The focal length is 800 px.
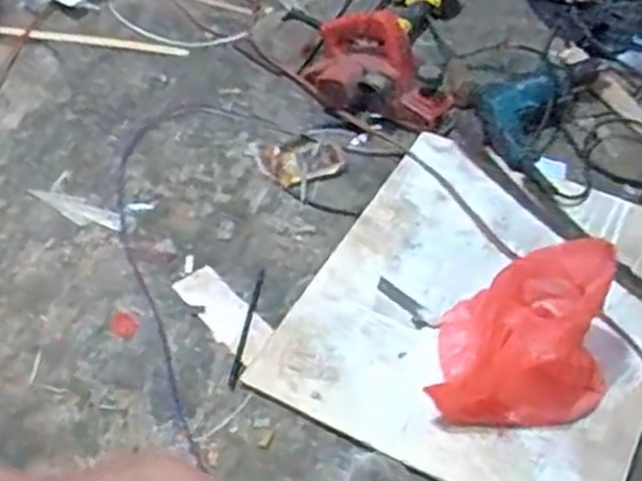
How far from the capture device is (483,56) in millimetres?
1345

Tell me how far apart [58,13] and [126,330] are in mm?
810

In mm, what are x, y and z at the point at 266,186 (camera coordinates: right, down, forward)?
(-83, -82, 1208)

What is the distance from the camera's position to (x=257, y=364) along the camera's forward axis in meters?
0.963

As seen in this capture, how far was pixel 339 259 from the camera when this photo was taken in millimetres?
1072

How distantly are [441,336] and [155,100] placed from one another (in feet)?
2.225

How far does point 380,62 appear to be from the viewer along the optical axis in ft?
4.084

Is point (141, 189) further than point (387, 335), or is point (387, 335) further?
point (141, 189)

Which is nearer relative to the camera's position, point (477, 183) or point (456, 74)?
point (477, 183)

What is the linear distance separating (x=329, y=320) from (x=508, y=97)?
0.490m

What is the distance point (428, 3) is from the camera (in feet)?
4.874

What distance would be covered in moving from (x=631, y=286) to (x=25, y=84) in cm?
102.1

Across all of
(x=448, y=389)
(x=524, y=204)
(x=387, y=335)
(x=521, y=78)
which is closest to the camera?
(x=448, y=389)

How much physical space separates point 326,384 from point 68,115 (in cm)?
69.0

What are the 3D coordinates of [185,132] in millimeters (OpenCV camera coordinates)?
(-221, -176, 1297)

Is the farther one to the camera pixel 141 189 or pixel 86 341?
pixel 141 189

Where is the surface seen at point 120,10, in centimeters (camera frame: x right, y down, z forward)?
(-39.0, -44.9, 154.7)

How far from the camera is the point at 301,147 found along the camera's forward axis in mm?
1244

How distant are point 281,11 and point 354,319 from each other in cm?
70.5

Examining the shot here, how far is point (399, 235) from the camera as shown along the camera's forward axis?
43.43 inches

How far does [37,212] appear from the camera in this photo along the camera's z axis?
1.183m

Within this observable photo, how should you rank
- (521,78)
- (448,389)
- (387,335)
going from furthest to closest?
(521,78) > (387,335) > (448,389)

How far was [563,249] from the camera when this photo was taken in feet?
2.972
